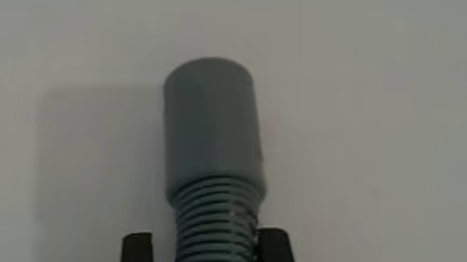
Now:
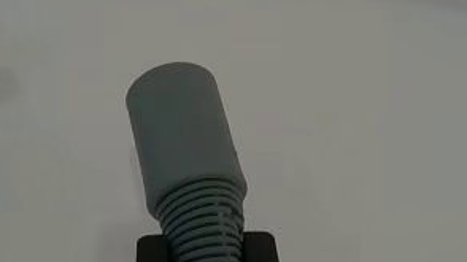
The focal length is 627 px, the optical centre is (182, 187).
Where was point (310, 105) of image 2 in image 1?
out of view
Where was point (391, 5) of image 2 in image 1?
out of view
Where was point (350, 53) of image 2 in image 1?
out of view
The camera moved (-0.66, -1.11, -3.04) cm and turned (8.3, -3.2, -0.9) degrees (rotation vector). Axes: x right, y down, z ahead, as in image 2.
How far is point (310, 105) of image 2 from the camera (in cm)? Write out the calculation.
Same point in image 1: out of view, so can't triangulate
Depth by eye ~ 24.5 cm
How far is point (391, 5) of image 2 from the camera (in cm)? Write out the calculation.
Same point in image 1: out of view, so can't triangulate
Depth by eye ~ 27.4 cm
